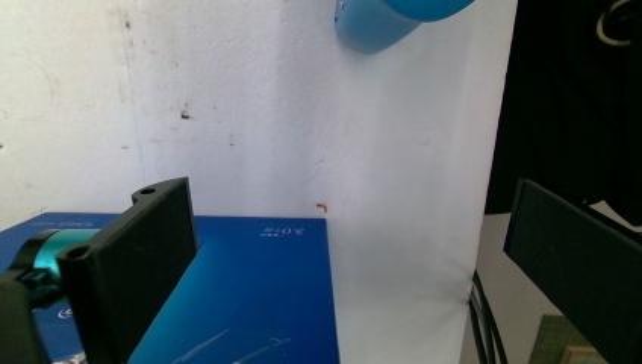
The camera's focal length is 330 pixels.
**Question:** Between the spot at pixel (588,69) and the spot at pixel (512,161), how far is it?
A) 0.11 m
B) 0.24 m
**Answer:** A)

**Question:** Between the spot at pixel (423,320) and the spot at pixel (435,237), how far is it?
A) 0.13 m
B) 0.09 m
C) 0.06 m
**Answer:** B)

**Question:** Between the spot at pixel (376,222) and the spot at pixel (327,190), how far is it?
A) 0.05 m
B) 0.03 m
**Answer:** A)

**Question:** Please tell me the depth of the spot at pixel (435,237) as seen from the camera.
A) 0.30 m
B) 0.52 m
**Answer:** A)

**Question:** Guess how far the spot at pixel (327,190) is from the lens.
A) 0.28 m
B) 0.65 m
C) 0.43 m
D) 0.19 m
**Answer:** A)

